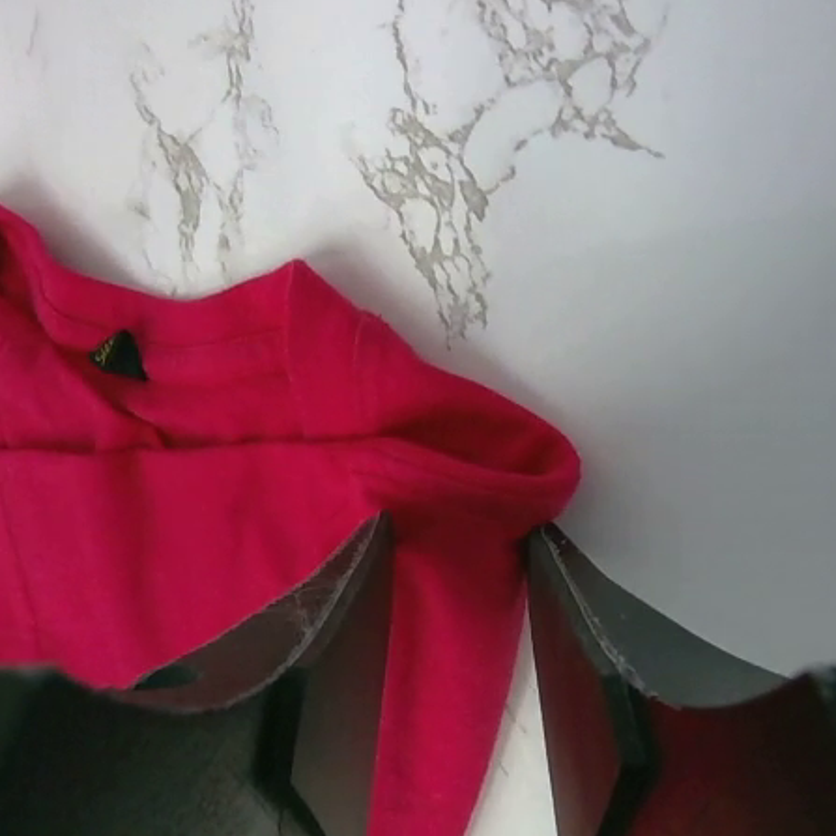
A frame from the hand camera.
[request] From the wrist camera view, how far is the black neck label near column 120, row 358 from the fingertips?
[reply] 12.1 centimetres
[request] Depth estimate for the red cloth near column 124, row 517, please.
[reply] 21.2 centimetres
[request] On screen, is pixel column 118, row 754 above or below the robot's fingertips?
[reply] Below
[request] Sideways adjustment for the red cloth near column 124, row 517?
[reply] Left 9.8 centimetres
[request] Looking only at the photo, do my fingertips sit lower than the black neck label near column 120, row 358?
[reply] Yes
